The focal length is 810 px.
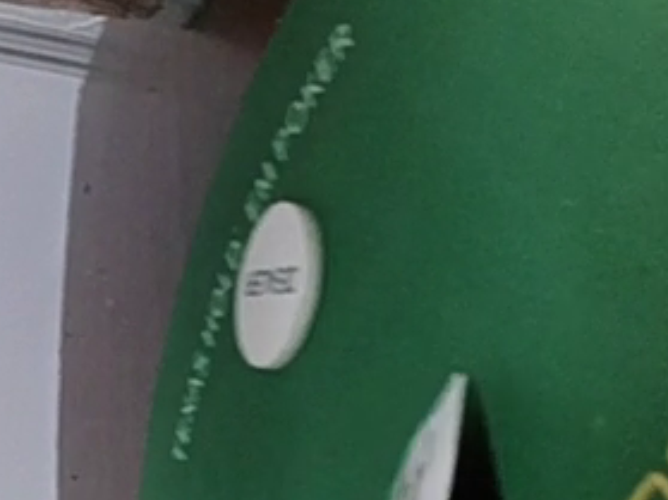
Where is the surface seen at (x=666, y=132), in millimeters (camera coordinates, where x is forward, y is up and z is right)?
(114, 19, 49)

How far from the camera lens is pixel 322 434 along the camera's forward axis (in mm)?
190

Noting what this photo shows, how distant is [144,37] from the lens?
1.602 feet

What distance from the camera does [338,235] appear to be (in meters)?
0.201

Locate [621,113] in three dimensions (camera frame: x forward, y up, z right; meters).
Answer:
(0.123, 0.023, 0.046)

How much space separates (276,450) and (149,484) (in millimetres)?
123

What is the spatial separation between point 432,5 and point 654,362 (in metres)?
0.105

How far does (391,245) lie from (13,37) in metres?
0.662

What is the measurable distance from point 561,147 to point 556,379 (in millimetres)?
40

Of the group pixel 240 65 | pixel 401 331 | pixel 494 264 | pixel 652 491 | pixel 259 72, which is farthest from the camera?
pixel 240 65

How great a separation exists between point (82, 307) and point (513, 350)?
0.430 m

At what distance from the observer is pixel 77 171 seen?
63.6 cm

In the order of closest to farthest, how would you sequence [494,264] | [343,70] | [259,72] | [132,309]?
[494,264] → [343,70] → [259,72] → [132,309]

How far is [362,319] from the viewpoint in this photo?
0.600ft

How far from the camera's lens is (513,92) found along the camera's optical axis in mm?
149

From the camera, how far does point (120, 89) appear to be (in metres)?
0.529

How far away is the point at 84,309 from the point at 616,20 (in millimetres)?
438

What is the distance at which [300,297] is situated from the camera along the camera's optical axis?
0.206 metres

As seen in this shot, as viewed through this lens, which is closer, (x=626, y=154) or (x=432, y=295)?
(x=626, y=154)

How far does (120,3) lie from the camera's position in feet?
1.214

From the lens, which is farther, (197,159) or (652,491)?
(197,159)

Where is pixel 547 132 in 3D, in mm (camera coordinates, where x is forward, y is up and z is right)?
(138, 21, 37)

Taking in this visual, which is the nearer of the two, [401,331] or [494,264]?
[494,264]
